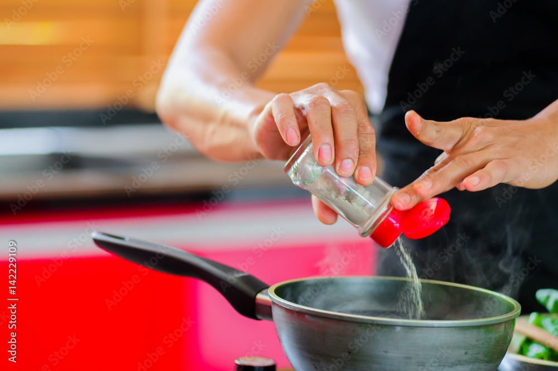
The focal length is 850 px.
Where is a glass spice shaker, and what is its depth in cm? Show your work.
Pixel: (365, 201)
Opposite edges: (285, 165), (435, 231)
Span in the image = √((435 − 285)² + (231 − 165)²) = 164 px
True span ≈ 13.1 cm
Depth = focal length × true span ÷ span in the image = 850 × 13.1 ÷ 164 = 67.9 cm
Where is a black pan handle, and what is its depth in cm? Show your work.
Pixel: (187, 267)
Opposite edges: (91, 234), (255, 294)
Span in the image = √((255 − 91)² + (294 − 234)²) = 175 px
True span ≈ 15.4 cm
Depth = focal length × true span ÷ span in the image = 850 × 15.4 ÷ 175 = 74.8 cm
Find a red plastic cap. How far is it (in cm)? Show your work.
Pixel: (425, 218)
Opposite edges: (403, 232), (448, 205)
Span in the image = √((448 − 403)² + (232 − 205)²) = 52 px
True span ≈ 4.2 cm
Depth = focal length × true span ÷ span in the image = 850 × 4.2 ÷ 52 = 68.7 cm
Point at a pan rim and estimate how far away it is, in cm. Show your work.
Pixel: (392, 320)
Opposite edges: (269, 298), (517, 313)
Span in the image = √((517 − 269)² + (313 − 298)²) = 248 px
True span ≈ 17.3 cm
Depth = focal length × true span ÷ span in the image = 850 × 17.3 ÷ 248 = 59.3 cm
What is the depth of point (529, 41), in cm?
94.4
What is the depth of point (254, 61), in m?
1.03
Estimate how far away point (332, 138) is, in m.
0.69
